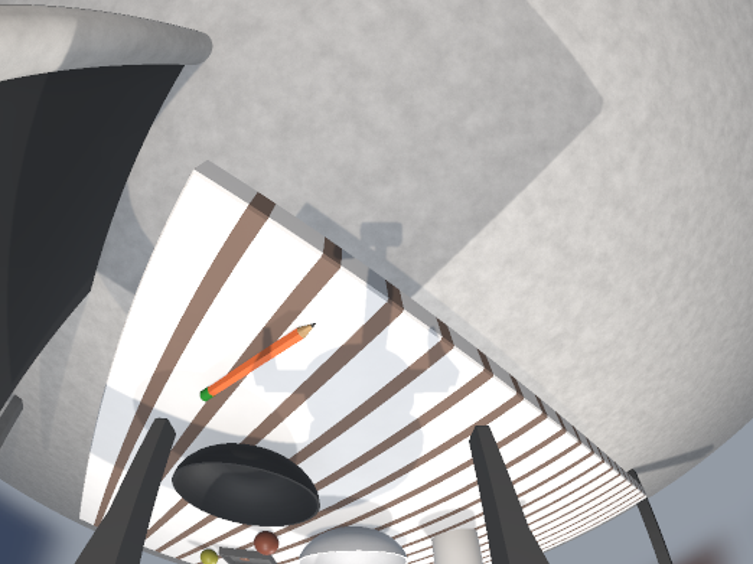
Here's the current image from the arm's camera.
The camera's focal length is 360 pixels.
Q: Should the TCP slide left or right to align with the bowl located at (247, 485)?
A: left
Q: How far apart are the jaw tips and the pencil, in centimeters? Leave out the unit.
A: 17.4
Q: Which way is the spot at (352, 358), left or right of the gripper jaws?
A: right
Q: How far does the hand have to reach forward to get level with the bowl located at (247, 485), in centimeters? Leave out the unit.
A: 12.8
